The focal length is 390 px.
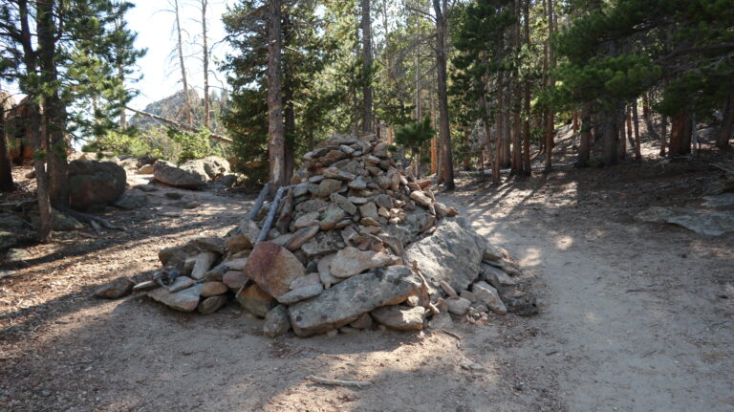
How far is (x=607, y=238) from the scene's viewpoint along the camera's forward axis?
9.32 m

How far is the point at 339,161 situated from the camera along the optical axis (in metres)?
7.42

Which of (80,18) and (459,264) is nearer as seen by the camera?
(459,264)

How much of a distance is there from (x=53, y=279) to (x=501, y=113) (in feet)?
53.6

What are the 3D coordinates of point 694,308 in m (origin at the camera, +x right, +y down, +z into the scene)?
(4.95, 1.55, 5.85)

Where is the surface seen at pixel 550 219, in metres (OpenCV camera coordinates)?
(5.49, 0.40, 11.59)

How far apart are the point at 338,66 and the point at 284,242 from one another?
504 inches

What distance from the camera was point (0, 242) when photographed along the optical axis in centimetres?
768

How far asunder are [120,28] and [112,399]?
336 inches

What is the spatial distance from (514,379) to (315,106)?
42.5 ft

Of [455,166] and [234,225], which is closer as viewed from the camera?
[234,225]

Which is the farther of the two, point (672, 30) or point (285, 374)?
point (672, 30)

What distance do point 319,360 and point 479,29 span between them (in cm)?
1542

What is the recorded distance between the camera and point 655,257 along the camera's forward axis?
7.81 meters

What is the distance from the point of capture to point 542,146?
26.1 m

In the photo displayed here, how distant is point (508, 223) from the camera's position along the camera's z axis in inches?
456

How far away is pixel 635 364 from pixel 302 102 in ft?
46.0

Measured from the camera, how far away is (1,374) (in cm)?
422

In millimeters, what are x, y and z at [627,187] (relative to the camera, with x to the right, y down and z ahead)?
(9057, -631, 13438)

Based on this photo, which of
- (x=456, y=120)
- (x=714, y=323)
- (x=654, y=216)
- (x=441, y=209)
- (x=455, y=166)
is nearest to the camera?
(x=714, y=323)

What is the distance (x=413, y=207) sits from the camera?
748cm

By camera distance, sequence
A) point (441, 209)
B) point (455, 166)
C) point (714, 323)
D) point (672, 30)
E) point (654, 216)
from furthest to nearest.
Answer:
point (455, 166) → point (672, 30) → point (654, 216) → point (441, 209) → point (714, 323)

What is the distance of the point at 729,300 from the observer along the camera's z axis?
5.91m
